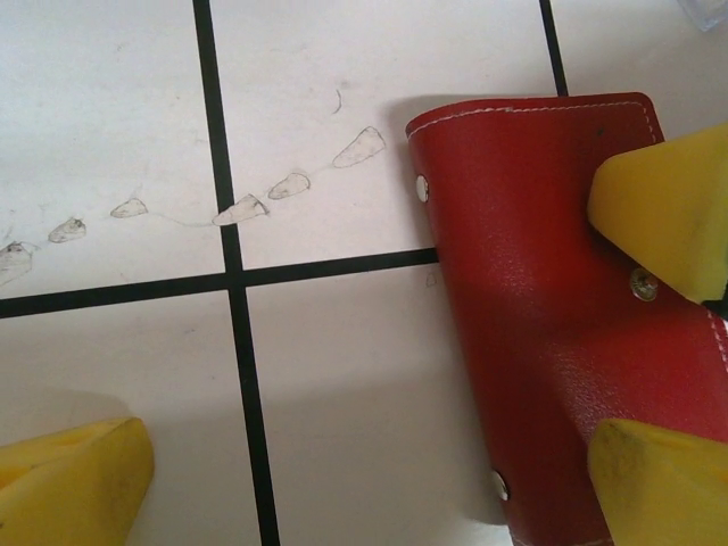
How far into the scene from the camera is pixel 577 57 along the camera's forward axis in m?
0.136

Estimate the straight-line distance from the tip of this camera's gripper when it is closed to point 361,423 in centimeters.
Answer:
1.3

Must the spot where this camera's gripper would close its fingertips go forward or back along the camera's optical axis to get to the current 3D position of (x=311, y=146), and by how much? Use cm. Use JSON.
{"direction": "forward", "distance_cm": 1.7}

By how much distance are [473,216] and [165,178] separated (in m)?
0.071

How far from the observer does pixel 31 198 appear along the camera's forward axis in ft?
0.309

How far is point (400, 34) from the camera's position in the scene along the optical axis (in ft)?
0.398

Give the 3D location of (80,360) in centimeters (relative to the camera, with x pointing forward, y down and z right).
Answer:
(9.3, 1.8, -5.9)

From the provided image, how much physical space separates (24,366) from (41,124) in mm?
51

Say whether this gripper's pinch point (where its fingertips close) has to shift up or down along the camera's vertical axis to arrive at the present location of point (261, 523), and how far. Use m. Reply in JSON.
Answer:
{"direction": "down", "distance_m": 0.020}

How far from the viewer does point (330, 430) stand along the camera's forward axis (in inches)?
4.11

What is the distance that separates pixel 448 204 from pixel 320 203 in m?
0.031

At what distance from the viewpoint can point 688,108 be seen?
145mm

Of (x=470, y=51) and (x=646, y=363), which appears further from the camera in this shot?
(x=470, y=51)

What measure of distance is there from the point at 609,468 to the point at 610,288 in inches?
1.62

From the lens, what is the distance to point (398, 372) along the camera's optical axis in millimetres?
110

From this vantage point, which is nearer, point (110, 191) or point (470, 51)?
point (110, 191)

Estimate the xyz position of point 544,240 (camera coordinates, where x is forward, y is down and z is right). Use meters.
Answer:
(0.104, -0.008, 0.042)

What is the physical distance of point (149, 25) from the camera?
0.104 m

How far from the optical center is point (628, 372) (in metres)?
0.104

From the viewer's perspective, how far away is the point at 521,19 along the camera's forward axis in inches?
5.21

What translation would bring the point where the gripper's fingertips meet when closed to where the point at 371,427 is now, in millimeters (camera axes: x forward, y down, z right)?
(13, 2, 1)

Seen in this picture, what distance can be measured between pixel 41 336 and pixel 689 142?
0.433 ft

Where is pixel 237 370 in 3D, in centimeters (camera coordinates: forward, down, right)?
(10.1, 2.1, -2.8)

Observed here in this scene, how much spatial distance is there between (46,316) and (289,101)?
0.238 ft

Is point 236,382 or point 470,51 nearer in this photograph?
point 236,382
